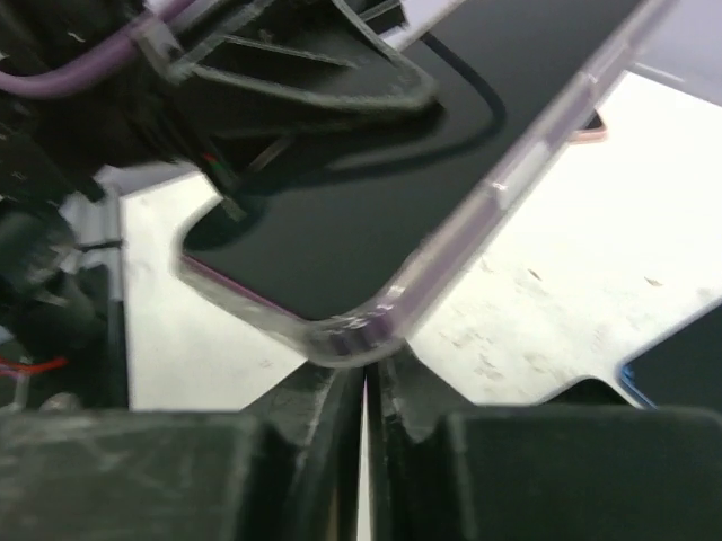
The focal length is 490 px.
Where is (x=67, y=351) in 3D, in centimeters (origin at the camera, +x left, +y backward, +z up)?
(25.3, -42.6, -7.0)

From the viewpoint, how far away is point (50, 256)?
0.379 m

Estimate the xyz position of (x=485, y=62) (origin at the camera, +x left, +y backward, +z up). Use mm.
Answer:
(-32, -124, 53)

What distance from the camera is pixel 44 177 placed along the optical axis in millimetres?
241

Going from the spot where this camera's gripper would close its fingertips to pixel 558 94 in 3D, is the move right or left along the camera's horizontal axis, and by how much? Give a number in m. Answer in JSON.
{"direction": "right", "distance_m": 0.041}

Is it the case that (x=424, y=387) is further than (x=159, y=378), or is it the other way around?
(x=159, y=378)

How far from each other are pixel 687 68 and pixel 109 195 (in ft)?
2.555

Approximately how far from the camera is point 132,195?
25.31 inches

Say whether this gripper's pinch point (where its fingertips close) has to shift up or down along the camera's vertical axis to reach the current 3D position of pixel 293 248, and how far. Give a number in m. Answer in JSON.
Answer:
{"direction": "up", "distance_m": 0.022}

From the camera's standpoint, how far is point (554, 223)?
46.2 centimetres

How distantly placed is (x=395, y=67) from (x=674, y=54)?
2.271 feet

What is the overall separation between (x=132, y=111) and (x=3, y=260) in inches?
8.50

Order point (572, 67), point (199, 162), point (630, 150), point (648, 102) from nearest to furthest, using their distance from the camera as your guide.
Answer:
point (572, 67)
point (199, 162)
point (630, 150)
point (648, 102)

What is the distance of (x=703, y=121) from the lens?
1.797 feet

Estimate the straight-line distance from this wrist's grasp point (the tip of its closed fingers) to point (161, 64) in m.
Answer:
0.102

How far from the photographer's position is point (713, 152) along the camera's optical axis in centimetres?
49.9

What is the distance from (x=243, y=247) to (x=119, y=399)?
0.345 meters

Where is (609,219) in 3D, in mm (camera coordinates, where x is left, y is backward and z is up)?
(-235, -454, 48)

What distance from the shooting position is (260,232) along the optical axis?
11.0cm

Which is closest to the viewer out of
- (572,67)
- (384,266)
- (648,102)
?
(384,266)

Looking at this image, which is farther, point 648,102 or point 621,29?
point 648,102

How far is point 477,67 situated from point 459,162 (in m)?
0.041

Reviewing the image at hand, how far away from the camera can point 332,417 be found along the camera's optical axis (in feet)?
0.244

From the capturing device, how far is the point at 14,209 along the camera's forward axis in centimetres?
35.9

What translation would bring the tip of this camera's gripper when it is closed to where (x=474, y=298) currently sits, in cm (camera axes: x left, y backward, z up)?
(-9.4, -26.1, -0.5)

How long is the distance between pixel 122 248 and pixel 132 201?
0.337ft
